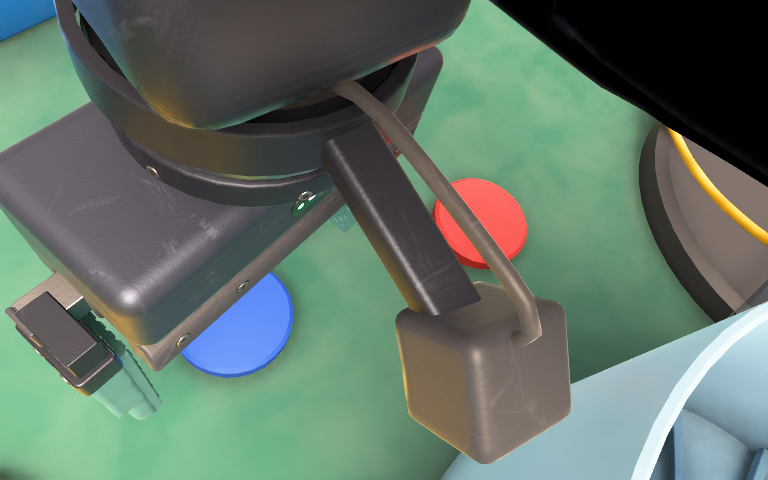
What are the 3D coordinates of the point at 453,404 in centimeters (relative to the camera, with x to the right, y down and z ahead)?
(1.2, 2.8, 9.4)

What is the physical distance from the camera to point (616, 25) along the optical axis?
1.9cm

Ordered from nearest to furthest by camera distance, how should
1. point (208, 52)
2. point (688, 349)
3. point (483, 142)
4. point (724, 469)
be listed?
1. point (208, 52)
2. point (688, 349)
3. point (724, 469)
4. point (483, 142)

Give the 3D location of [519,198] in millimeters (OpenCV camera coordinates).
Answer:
(89, -27, 361)

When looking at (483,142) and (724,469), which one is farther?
(483,142)

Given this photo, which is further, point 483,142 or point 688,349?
point 483,142

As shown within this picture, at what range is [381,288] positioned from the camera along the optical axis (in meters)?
0.309

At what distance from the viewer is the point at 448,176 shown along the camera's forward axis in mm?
356

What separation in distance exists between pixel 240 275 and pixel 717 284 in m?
0.314

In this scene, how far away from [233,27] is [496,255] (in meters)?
0.049

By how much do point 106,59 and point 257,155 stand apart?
33 millimetres

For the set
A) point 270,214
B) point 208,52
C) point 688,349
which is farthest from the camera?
point 688,349

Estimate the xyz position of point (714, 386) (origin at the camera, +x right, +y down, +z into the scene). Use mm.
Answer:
(166, 73, 274)

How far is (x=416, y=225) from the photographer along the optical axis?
0.334ft

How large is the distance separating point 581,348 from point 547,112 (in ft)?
0.584

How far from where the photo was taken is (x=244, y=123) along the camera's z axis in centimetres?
9.3

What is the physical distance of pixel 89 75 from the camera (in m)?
0.093

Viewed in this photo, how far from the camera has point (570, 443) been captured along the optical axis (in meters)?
0.167

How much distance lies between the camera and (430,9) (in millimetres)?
93

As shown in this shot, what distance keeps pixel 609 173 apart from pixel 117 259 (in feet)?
1.170

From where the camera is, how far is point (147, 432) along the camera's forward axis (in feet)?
0.821

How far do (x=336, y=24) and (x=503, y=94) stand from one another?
0.341 meters

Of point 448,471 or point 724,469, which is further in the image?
point 724,469
